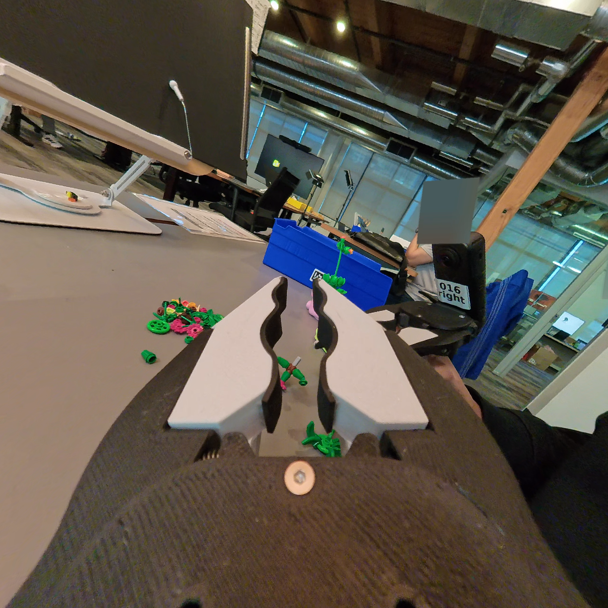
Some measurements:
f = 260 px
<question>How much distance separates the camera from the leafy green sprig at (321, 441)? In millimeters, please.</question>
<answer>Around 196 mm.</answer>
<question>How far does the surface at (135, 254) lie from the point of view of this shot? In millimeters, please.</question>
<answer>Around 343 mm.</answer>
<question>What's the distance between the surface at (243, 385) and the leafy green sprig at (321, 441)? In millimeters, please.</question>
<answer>Around 151 mm.</answer>
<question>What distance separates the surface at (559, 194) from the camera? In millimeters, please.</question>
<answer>Around 4152 mm.</answer>
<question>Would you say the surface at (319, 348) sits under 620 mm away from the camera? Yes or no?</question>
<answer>Yes.</answer>
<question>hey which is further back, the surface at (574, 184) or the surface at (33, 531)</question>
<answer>The surface at (574, 184).</answer>
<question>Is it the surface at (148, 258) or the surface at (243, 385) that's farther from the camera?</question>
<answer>The surface at (148, 258).</answer>
